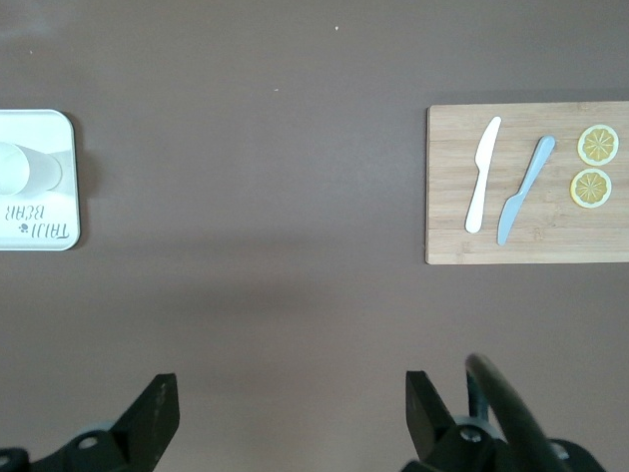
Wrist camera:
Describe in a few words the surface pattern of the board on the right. Light wood grain
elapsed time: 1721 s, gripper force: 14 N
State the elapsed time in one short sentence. The elapsed time is 1721 s.
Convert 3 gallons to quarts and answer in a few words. 12 quarts
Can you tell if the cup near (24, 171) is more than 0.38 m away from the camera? Yes.
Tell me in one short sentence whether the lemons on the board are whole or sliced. The lemons are sliced.
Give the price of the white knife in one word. Unknown; the photo can't show it.
